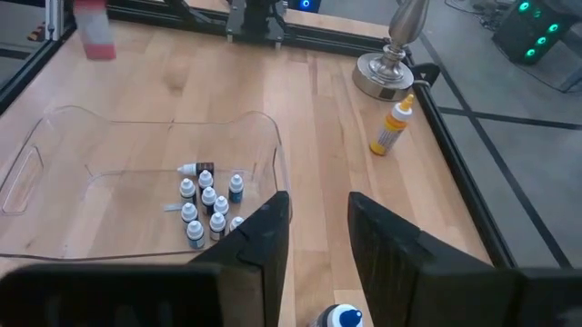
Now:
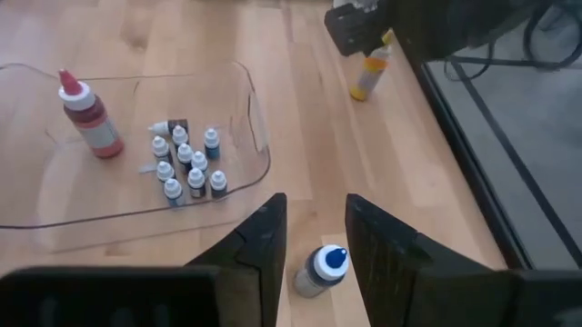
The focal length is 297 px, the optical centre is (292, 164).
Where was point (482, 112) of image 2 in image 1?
[501, 167]
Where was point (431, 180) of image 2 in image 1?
[448, 240]
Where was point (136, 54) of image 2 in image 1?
[174, 97]
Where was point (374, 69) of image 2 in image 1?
[394, 128]
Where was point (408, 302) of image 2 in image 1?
on the gripper
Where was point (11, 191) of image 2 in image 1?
[47, 219]
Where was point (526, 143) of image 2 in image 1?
[548, 202]
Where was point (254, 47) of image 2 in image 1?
[281, 98]
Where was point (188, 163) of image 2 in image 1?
[211, 205]
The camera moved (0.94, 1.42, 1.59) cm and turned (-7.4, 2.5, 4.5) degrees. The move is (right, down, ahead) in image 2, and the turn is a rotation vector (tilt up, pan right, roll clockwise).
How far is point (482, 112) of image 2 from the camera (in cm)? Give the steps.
Same point in image 1: (501, 167)
Lens distortion: small
Without the rotation = (501, 167) rotated by (7.4, -2.5, -4.5) degrees = (482, 113)
Shift in y = 113 - 112 = 1 px, too small to triangulate
Estimated depth ~ 186.6 cm
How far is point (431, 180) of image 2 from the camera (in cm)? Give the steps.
Same point in image 1: (448, 240)
Lens distortion: small
Without the rotation = (448, 240) rotated by (7.4, -2.5, -4.5) degrees = (432, 188)
Shift in y = 188 - 180 = 8 px, too small to triangulate
Estimated depth ~ 42.5 cm
